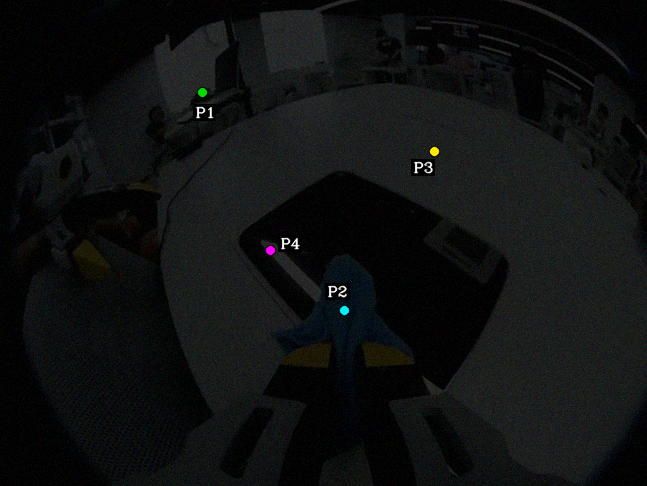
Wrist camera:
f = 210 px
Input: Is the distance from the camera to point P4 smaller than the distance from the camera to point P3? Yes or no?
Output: Yes
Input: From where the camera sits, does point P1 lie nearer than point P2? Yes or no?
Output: No
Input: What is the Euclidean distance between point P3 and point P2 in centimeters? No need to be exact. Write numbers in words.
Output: Thirty centimetres
